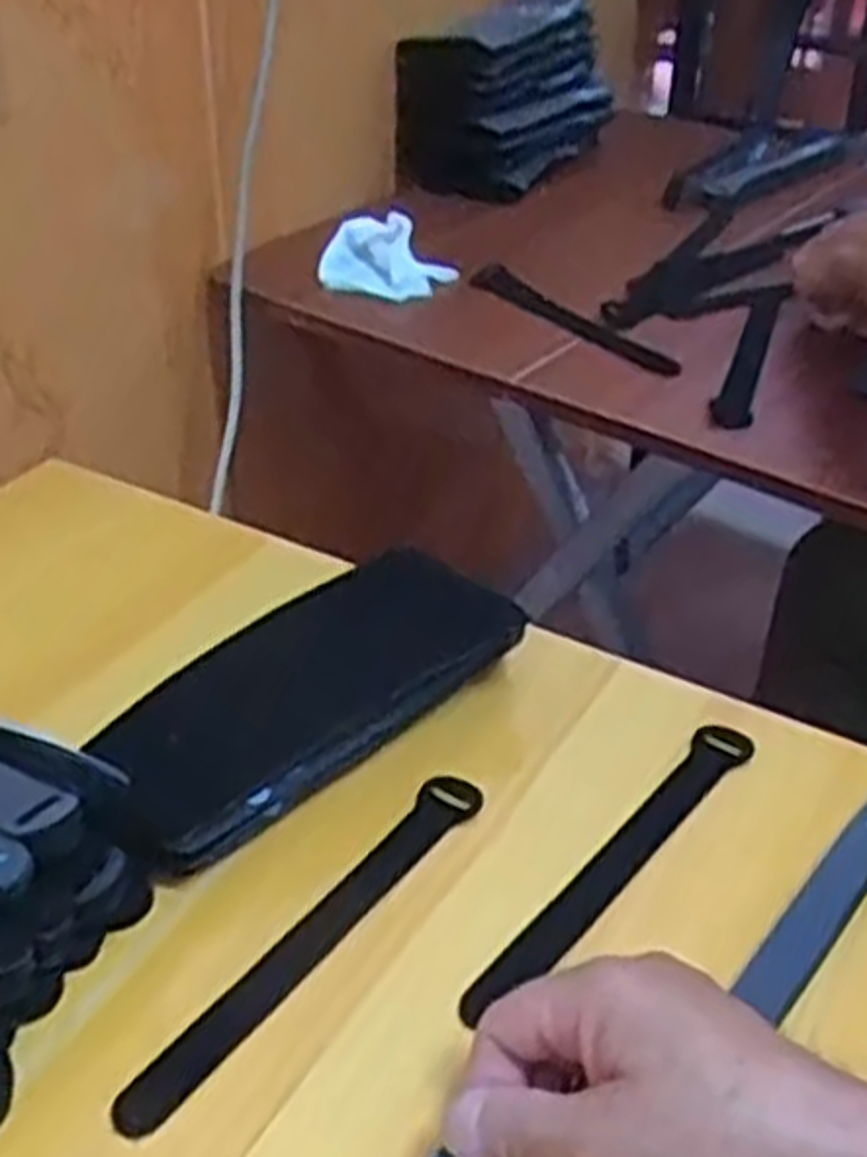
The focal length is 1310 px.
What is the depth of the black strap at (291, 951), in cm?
50.2
